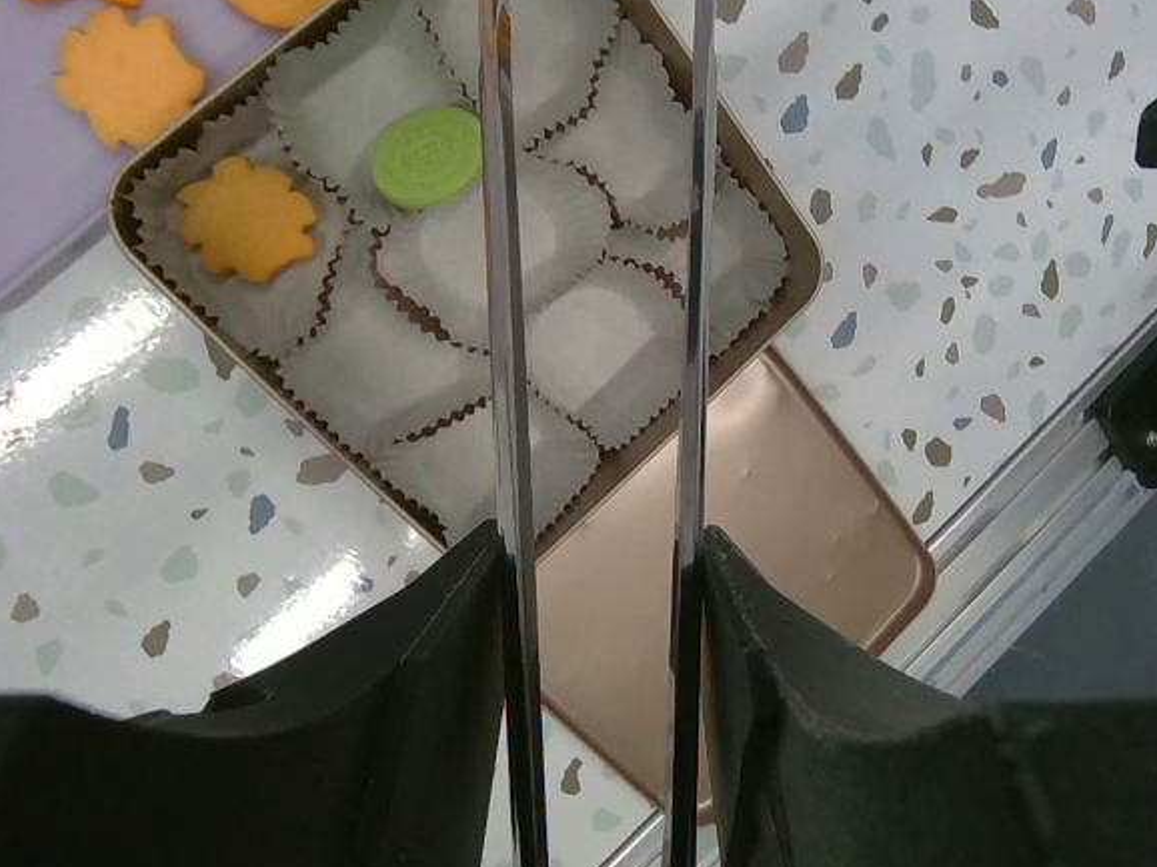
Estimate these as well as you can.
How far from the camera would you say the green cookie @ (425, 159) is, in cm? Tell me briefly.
Close to 27.7 cm.
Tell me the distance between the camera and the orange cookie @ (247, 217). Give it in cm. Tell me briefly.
About 27.2 cm from the camera.
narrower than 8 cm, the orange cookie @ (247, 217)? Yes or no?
Yes.
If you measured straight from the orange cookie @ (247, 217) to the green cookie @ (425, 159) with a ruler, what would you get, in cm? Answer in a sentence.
It's about 6.5 cm.
